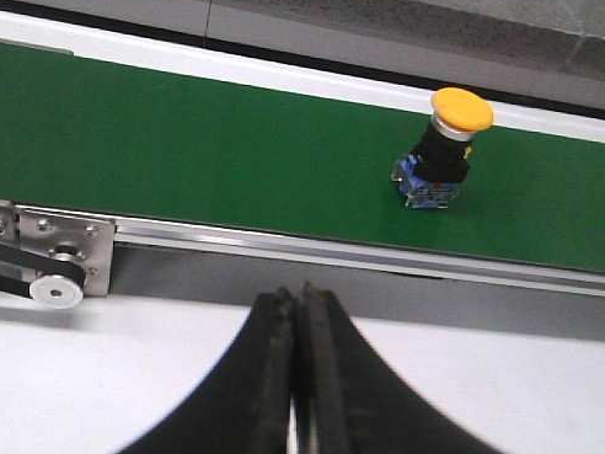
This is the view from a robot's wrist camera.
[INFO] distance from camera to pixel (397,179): 16in
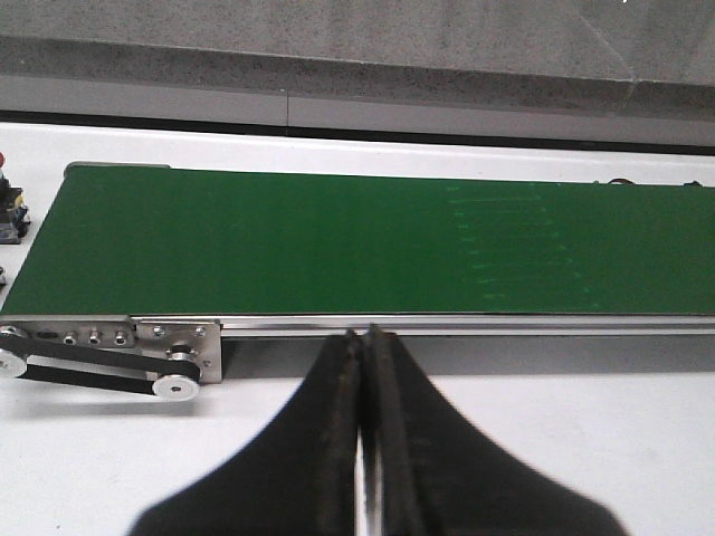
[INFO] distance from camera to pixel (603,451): 15in
